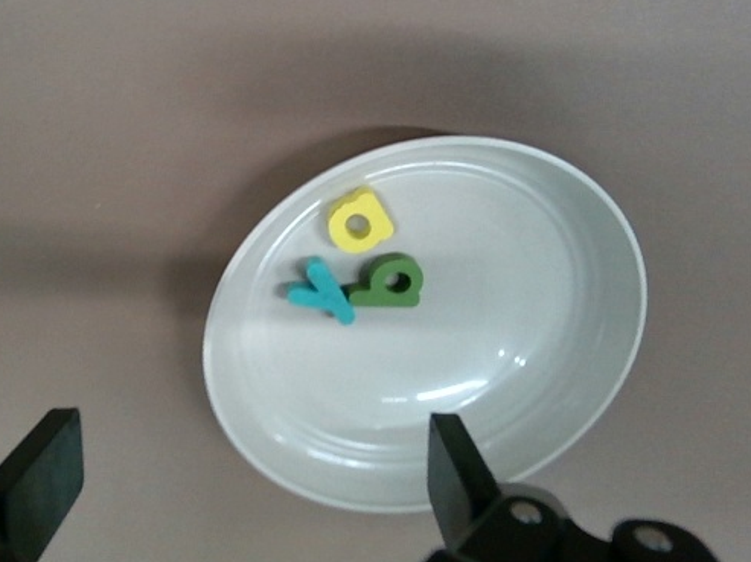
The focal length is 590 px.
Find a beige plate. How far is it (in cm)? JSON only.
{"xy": [509, 348], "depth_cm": 28.7}
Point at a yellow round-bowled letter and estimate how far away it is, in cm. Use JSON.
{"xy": [357, 221], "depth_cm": 25.1}
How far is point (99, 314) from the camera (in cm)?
26.5
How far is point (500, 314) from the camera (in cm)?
27.9
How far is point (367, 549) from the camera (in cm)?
34.2
